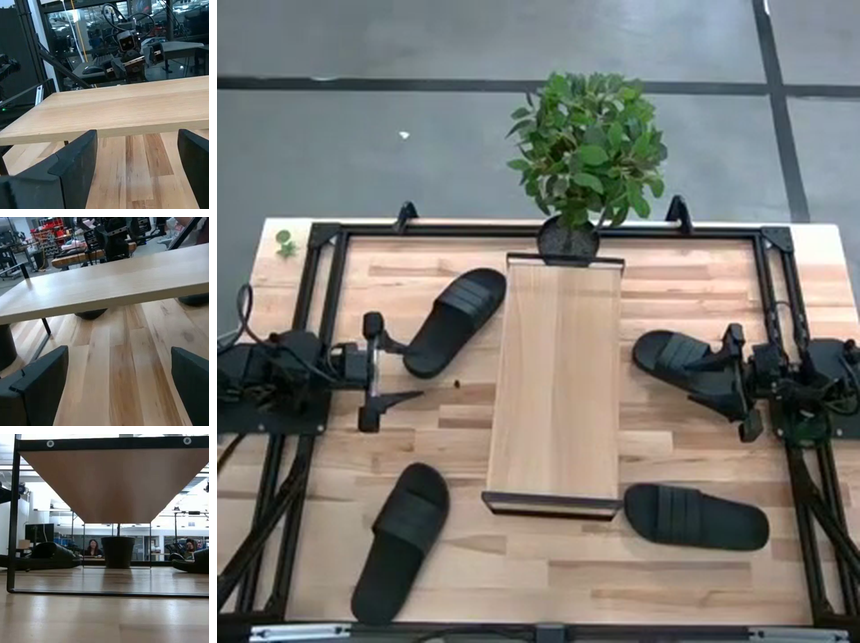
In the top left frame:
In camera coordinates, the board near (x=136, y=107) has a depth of 0.26m.
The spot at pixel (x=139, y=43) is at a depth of 0.56m.
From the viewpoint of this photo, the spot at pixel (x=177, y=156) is 0.38m away.
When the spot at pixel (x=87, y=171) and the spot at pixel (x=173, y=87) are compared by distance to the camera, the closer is the spot at pixel (x=87, y=171).
